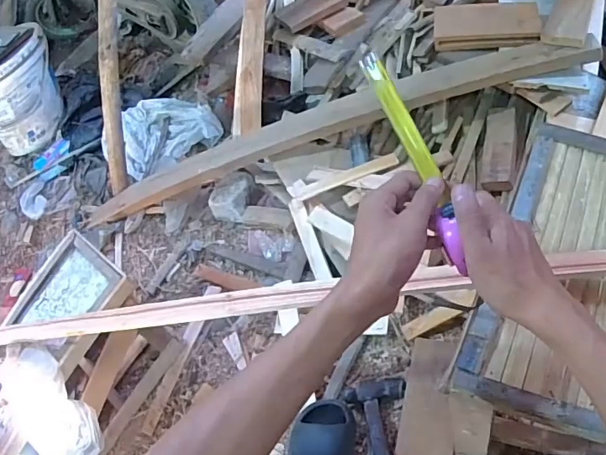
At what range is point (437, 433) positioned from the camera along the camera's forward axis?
29.51 inches

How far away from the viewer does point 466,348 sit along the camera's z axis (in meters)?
0.487

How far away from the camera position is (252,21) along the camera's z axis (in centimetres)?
113.6

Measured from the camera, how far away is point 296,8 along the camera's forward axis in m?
1.218

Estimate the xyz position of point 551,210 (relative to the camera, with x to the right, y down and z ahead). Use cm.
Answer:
(29.2, -2.6, 56.4)

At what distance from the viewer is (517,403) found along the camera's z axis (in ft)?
1.431

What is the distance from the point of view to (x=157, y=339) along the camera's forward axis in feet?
3.194

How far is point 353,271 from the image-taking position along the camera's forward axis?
1.200ft

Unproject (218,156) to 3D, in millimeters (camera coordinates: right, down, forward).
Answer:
(-184, -153, 1100)

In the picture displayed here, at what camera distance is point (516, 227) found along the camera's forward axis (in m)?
0.368

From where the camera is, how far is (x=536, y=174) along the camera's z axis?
594 mm
